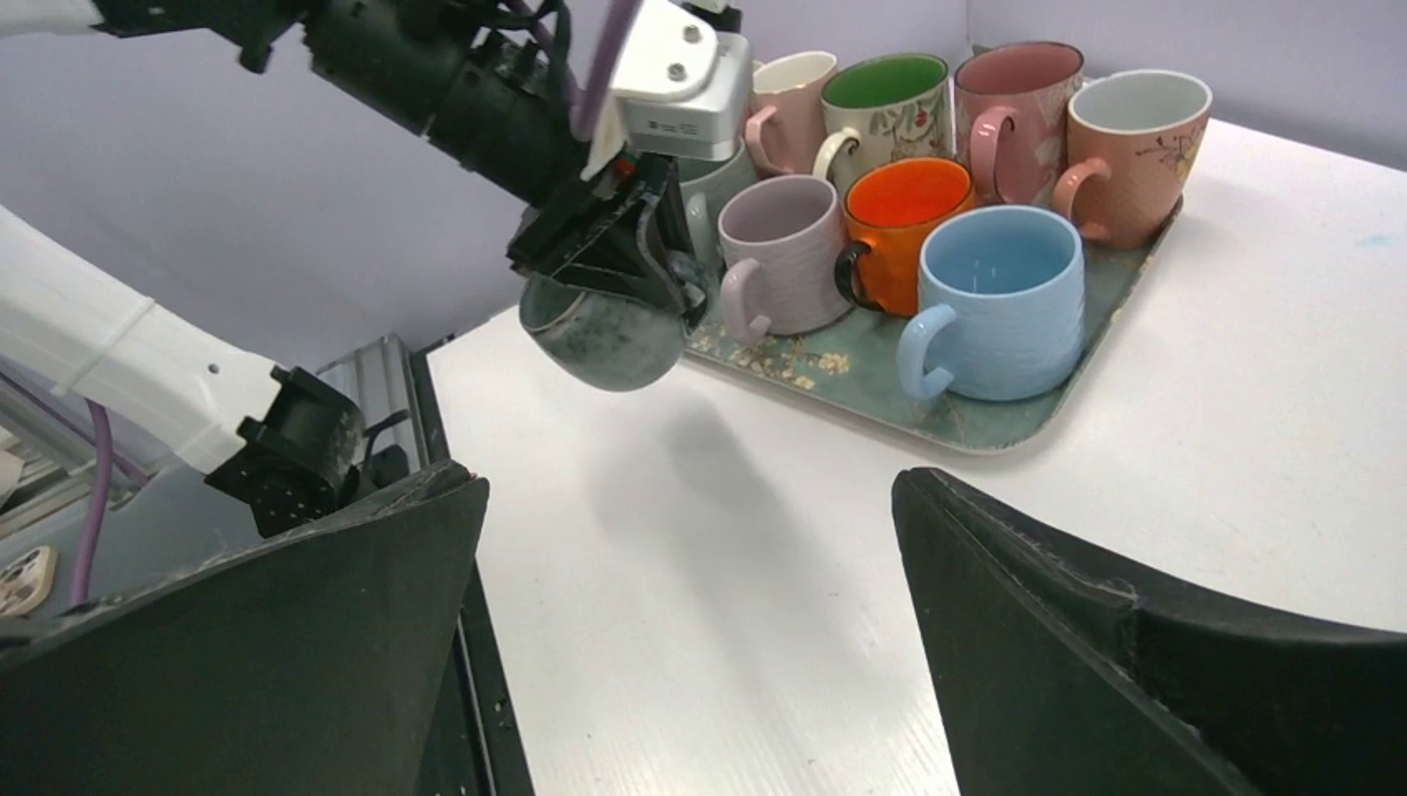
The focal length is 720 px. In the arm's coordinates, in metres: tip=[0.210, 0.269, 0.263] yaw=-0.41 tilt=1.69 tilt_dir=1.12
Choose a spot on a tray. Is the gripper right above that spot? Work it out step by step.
Tray: pixel (833, 364)
Where the gripper would land: below the picture
Offset right in the picture ≈ 0.032 m
Offset up in the picture ≈ 0.304 m
Picture right, in the arm's axes = (cos(yaw), sin(yaw)) = (cos(-0.41), sin(-0.41)) = (0.917, -0.399)
Picture up, in the arm's axes = (-sin(yaw), cos(yaw)) = (0.399, 0.917)
Move = offset right × picture right + offset up × picture up = 0.032 × (0.917, -0.399) + 0.304 × (0.399, 0.917) = (0.151, 0.266) m
Target = tip + move = (0.210, 0.269) + (0.151, 0.266) = (0.361, 0.535) m
Distance to move = √(0.151² + 0.266²) = 0.306 m
Lined up (within 0.02 m)? 0.306 ≥ 0.02, so no
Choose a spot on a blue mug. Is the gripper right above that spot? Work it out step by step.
Blue mug: pixel (994, 335)
Where the gripper would land: below the picture
Offset right in the picture ≈ 0.126 m
Offset up in the picture ≈ 0.231 m
Picture right, in the arm's axes = (cos(yaw), sin(yaw)) = (cos(-0.41), sin(-0.41)) = (0.917, -0.399)
Picture up, in the arm's axes = (-sin(yaw), cos(yaw)) = (0.399, 0.917)
Move = offset right × picture right + offset up × picture up = 0.126 × (0.917, -0.399) + 0.231 × (0.399, 0.917) = (0.208, 0.162) m
Target = tip + move = (0.210, 0.269) + (0.208, 0.162) = (0.418, 0.431) m
Distance to move = √(0.208² + 0.162²) = 0.264 m
Lined up (within 0.02 m)? 0.264 ≥ 0.02, so no
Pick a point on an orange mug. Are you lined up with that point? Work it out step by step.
Orange mug: pixel (916, 191)
Where the gripper would land: below the picture
Offset right in the picture ≈ 0.117 m
Offset up in the picture ≈ 0.381 m
Picture right, in the arm's axes = (cos(yaw), sin(yaw)) = (cos(-0.41), sin(-0.41)) = (0.917, -0.399)
Picture up, in the arm's axes = (-sin(yaw), cos(yaw)) = (0.399, 0.917)
Move = offset right × picture right + offset up × picture up = 0.117 × (0.917, -0.399) + 0.381 × (0.399, 0.917) = (0.259, 0.303) m
Target = tip + move = (0.210, 0.269) + (0.259, 0.303) = (0.469, 0.572) m
Distance to move = √(0.259² + 0.303²) = 0.399 m
Lined up (within 0.02 m)? 0.399 ≥ 0.02, so no
